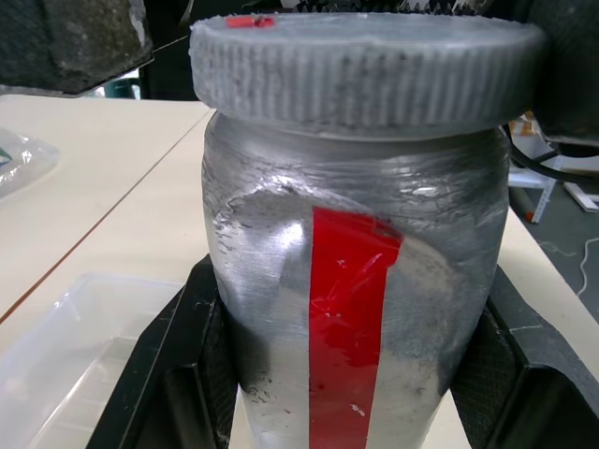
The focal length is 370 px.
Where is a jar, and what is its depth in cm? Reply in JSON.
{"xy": [351, 282], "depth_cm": 5.5}
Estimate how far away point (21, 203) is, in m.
0.345
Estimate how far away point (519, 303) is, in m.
0.065
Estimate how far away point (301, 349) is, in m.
0.061
